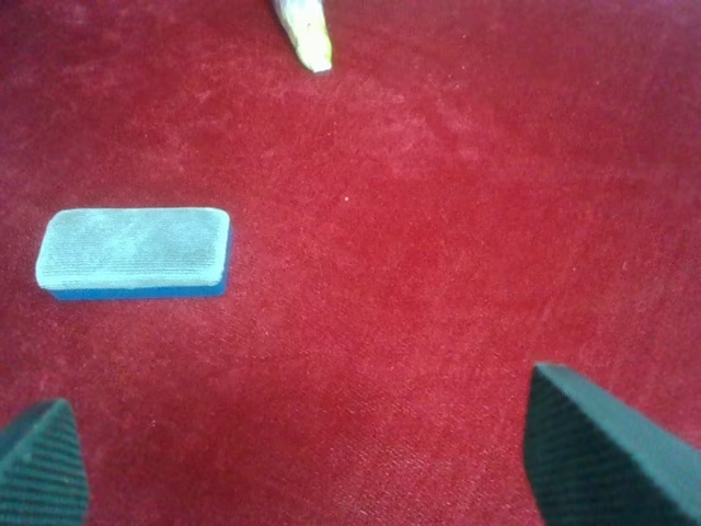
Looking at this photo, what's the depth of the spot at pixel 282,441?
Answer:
35.2 centimeters
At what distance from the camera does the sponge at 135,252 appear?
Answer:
39.0 centimeters
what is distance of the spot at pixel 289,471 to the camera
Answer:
34.4 centimeters
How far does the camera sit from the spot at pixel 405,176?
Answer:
43.6 centimeters
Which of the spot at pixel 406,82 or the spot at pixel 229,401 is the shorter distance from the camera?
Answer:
the spot at pixel 229,401
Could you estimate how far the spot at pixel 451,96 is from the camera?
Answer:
47.0 centimeters
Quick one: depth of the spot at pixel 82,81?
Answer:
49.6 centimeters
